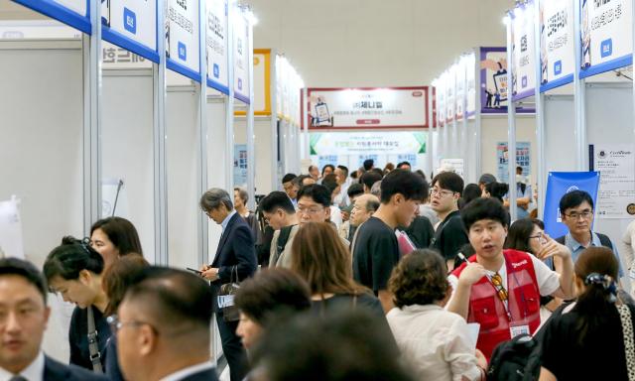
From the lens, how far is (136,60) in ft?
19.1

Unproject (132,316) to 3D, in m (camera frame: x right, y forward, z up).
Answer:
(-0.42, 2.00, -0.29)

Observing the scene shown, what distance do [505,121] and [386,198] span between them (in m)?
8.85

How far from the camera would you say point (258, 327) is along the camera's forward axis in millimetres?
2324

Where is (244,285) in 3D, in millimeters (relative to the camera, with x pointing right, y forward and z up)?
(-197, 2369, -256)

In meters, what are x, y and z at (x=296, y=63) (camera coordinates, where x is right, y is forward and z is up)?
(-0.53, 21.83, 3.17)

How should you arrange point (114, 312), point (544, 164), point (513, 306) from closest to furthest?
point (114, 312) < point (513, 306) < point (544, 164)

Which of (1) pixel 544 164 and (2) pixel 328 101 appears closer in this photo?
(1) pixel 544 164

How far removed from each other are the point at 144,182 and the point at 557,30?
3.50m

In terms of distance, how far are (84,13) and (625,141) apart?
4262 mm

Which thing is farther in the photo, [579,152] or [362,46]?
[362,46]

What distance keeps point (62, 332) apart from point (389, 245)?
67.0 inches

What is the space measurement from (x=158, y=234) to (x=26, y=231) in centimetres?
151

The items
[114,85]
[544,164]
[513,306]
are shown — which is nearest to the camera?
[513,306]

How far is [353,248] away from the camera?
408 centimetres

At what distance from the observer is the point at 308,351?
955 millimetres

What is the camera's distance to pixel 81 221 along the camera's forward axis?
13.3 ft

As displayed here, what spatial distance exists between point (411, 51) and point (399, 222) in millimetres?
18002

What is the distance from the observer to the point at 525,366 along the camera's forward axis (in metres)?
3.12

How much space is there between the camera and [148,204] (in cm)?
554

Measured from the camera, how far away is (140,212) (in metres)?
5.53

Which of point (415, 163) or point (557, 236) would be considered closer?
point (557, 236)

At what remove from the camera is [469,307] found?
3.52 meters
